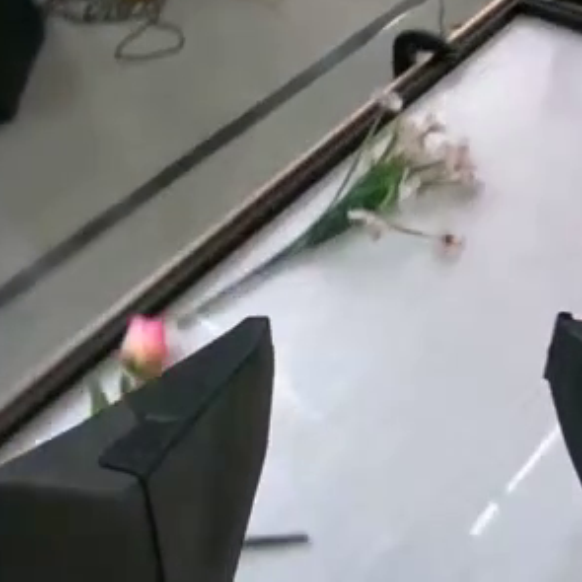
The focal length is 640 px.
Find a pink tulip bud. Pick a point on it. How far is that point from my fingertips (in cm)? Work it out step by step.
Where the fingertips would meet: at (416, 344), depth ≈ 11.0 cm
Pink tulip bud: at (143, 352), depth ≈ 50.5 cm
Forward = object depth − fingertip depth = 50.5 − 11.0 = 39.5 cm
Right of the fingertips ≈ -18.0 cm
Down from the fingertips ≈ 7.6 cm
Distance = √(forward² + right² + down²) = √(39.5² + (-18.0)² + 7.6²) = 44.1 cm
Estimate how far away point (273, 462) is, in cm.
46.4
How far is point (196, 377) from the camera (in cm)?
8.1
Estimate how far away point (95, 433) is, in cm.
6.7
